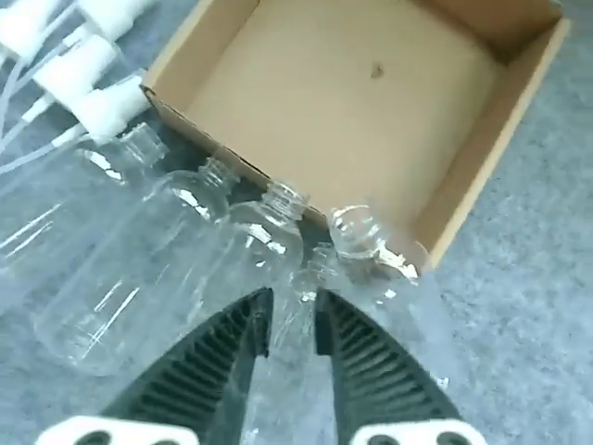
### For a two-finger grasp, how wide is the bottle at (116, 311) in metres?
approx. 0.05 m

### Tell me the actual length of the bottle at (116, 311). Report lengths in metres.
approx. 0.12 m

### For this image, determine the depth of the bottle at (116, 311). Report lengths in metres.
approx. 0.21 m

